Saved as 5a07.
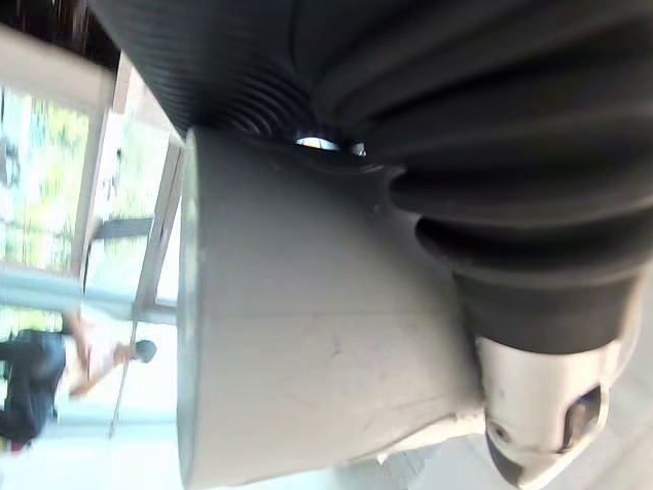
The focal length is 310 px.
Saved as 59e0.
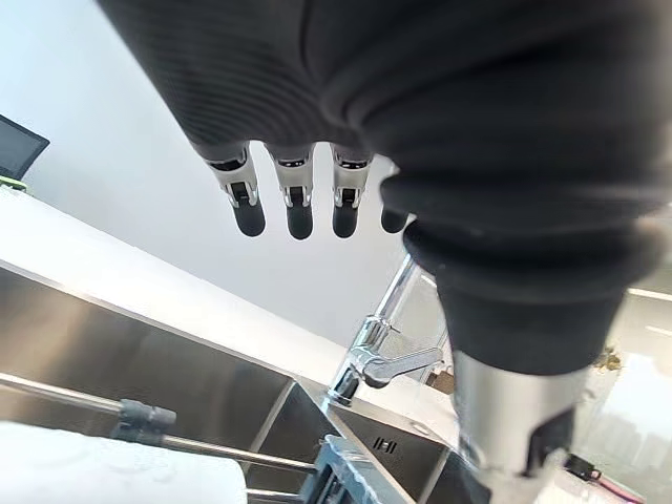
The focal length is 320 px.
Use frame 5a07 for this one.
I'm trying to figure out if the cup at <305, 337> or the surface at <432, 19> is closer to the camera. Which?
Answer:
the surface at <432, 19>
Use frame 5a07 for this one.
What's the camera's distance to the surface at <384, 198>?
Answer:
about 78 mm
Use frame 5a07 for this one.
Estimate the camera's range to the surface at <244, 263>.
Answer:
about 62 mm
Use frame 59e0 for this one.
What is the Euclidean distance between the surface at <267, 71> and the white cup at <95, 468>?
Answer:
about 188 mm
